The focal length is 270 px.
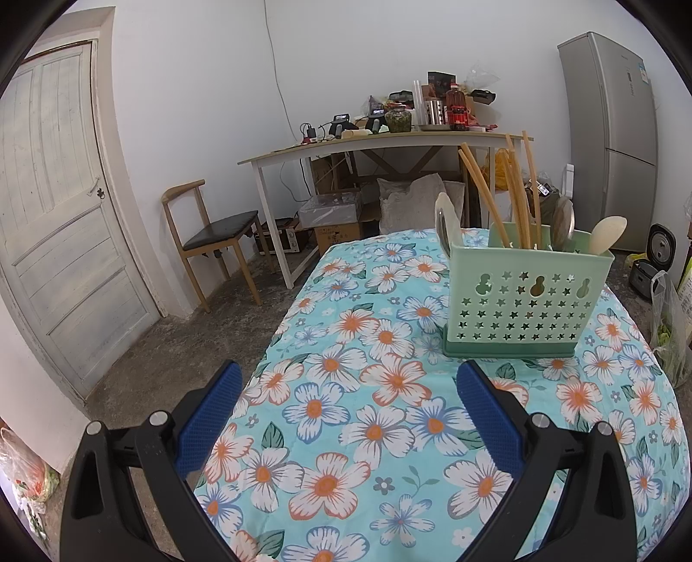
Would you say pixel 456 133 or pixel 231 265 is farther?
pixel 231 265

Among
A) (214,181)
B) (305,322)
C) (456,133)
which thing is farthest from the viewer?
(214,181)

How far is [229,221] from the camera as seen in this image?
1.33 meters

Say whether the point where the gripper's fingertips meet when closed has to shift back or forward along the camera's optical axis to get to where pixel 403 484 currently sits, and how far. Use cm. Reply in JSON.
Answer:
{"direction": "forward", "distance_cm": 4.1}

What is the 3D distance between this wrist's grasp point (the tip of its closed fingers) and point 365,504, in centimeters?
13.9

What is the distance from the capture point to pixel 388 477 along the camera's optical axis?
0.18 meters

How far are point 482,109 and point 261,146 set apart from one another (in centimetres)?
176.4

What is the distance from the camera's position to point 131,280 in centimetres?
116.4

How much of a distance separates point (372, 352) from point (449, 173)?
1687mm

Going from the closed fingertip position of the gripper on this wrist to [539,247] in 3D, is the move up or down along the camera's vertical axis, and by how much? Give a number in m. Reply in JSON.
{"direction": "up", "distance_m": 0.082}

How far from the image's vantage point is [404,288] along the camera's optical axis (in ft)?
1.25

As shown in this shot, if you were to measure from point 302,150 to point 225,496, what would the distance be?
1.09 m

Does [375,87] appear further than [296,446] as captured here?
Yes

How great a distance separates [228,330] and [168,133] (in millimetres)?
1161

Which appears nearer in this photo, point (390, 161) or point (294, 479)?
point (294, 479)

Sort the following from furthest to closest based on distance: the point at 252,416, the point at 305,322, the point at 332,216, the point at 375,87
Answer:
the point at 375,87 > the point at 332,216 > the point at 305,322 > the point at 252,416

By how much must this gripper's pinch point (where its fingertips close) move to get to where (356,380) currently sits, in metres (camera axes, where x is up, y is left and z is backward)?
(-0.059, -0.011, -0.140)

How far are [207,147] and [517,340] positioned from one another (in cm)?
180.2

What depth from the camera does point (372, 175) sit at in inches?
74.19

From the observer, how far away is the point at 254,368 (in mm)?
974

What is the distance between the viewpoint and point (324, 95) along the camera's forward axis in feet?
5.96

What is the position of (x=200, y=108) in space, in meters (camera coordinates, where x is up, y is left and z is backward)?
(1.154, 0.921, -1.195)

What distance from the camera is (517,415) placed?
6.3 centimetres

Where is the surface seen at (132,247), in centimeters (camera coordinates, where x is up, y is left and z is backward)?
(24.5, 120.3, -112.6)

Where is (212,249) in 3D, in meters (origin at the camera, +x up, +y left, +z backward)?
(0.201, 0.637, -1.146)

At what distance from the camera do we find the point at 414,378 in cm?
25.3

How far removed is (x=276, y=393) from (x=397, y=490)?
0.531 ft
